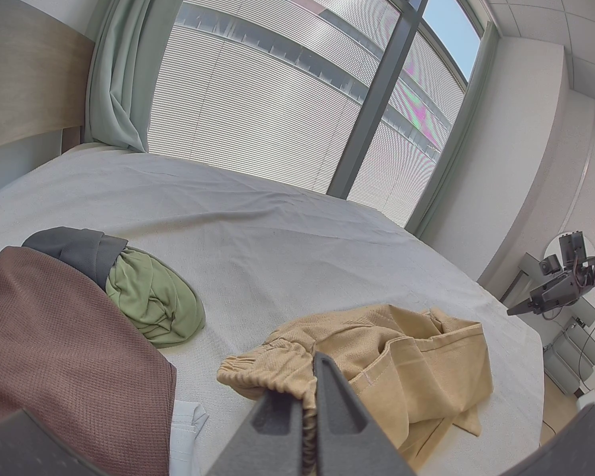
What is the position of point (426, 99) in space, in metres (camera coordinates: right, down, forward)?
(1.084, -1.191, 1.383)

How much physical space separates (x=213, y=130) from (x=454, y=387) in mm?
1276

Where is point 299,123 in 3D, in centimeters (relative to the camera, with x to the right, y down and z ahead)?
(0.9, -70.8, 118.6)

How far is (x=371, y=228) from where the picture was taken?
37.76 inches

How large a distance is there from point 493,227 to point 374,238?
1.535 meters

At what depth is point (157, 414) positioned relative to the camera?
11.0 cm

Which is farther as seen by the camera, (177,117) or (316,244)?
(177,117)

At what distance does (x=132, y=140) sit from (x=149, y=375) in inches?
39.83

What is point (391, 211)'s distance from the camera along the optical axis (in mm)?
1834

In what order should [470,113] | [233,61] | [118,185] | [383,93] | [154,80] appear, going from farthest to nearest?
1. [470,113]
2. [383,93]
3. [233,61]
4. [154,80]
5. [118,185]

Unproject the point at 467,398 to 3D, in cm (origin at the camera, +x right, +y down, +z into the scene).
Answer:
(20.4, 19.0, 15.8)

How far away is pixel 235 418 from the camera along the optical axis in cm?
14.6

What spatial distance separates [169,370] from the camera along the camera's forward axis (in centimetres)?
15.3

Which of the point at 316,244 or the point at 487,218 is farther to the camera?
the point at 487,218

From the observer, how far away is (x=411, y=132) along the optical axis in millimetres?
1485

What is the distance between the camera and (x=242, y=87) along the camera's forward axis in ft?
3.076

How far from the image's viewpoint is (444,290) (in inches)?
23.50

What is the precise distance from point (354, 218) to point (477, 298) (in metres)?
0.674

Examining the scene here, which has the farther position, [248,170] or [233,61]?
[248,170]

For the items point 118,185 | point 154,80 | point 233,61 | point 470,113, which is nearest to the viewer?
point 118,185

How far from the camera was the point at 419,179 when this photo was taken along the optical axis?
1783 mm

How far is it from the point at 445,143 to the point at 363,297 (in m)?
2.036

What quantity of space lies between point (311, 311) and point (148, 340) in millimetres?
229
